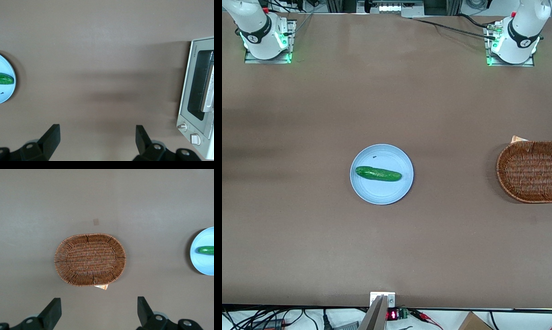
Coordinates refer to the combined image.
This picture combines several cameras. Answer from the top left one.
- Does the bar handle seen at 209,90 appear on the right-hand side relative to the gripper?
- Yep.
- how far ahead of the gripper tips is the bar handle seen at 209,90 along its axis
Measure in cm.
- 19.9 centimeters.
